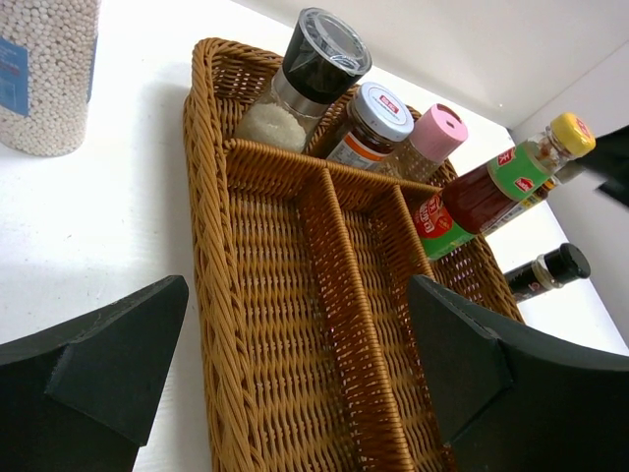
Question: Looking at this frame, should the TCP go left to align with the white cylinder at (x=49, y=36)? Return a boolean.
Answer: true

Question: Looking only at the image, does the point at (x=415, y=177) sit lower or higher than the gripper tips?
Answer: higher

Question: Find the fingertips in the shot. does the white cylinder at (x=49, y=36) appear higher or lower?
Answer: higher

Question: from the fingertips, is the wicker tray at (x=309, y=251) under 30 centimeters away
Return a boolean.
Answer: true

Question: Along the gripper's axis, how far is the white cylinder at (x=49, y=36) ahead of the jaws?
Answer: 12.4 centimeters

